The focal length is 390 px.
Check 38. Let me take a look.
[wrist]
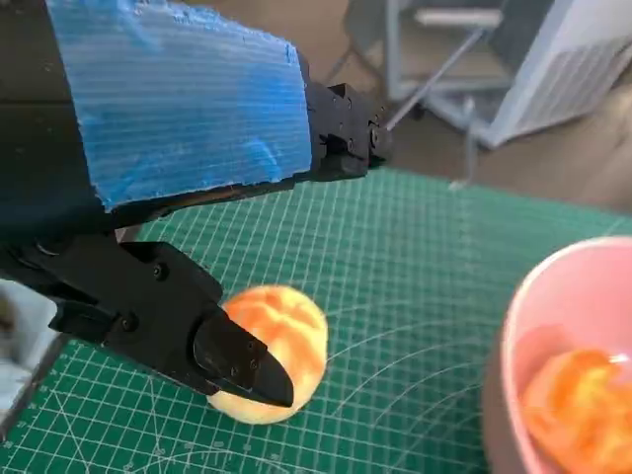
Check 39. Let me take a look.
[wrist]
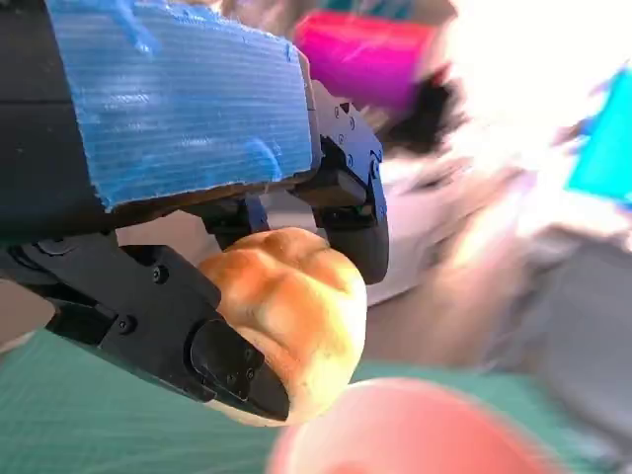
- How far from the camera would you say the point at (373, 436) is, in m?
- 0.286 m
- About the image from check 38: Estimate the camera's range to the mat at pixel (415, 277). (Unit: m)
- 0.303 m
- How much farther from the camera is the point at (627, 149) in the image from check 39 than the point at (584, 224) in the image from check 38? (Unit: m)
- 0.643 m
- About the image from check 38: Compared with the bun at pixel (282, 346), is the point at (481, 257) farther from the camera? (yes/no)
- yes
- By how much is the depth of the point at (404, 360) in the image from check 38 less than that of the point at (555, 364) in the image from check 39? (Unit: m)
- 0.726 m
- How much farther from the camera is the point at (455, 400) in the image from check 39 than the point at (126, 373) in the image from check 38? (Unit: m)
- 0.059 m
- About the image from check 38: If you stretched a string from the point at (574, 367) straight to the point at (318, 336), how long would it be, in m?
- 0.137 m
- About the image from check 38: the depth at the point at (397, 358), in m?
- 0.258 m
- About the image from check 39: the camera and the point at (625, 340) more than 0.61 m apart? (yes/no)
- yes
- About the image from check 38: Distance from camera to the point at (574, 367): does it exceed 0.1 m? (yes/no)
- yes
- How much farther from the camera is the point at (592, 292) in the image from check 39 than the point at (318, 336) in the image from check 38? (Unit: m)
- 0.673 m
